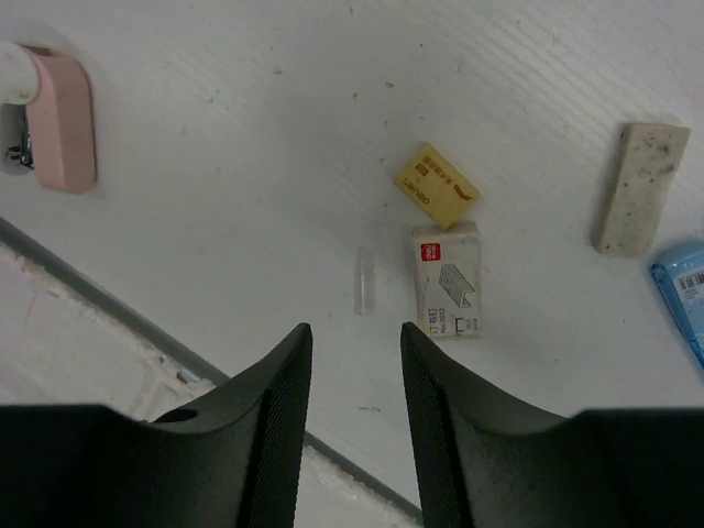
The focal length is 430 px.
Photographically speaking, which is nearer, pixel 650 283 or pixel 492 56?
pixel 492 56

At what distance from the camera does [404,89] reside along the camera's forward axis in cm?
18.4

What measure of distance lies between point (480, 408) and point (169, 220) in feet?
0.662

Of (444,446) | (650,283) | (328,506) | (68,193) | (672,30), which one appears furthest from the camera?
(328,506)

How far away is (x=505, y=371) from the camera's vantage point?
0.738 feet

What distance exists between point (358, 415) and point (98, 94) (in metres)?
0.217

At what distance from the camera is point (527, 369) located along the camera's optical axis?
22.2 centimetres

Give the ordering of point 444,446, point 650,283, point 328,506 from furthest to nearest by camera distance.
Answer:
1. point 328,506
2. point 650,283
3. point 444,446

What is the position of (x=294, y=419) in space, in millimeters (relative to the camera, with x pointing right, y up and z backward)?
(-16, -36, -106)

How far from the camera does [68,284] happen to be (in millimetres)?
253

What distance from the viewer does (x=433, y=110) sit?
0.607 feet

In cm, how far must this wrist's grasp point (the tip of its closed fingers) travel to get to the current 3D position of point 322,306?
8.3

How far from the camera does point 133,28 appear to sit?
0.195 m

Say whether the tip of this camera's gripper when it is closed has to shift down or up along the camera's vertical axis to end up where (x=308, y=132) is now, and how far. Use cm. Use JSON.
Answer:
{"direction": "up", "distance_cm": 8.1}

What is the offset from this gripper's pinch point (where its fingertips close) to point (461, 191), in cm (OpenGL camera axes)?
(4.4, 5.1, -3.5)

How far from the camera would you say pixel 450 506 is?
0.228 feet

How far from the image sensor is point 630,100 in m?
0.170

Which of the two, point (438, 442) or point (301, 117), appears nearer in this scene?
point (438, 442)

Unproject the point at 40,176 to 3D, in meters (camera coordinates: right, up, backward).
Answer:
(-0.154, 0.045, -0.205)

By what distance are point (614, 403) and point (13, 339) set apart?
0.357 meters

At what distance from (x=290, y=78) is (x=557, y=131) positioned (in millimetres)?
117

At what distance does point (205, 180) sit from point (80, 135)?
0.063 m

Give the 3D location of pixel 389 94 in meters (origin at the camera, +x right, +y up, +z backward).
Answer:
(0.013, 0.076, -0.186)

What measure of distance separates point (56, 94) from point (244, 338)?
0.148 metres

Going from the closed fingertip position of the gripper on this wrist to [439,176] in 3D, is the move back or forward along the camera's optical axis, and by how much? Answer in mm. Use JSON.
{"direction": "forward", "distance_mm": 34}

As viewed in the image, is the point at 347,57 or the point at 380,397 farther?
the point at 380,397

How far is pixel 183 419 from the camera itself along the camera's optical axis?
0.229 feet
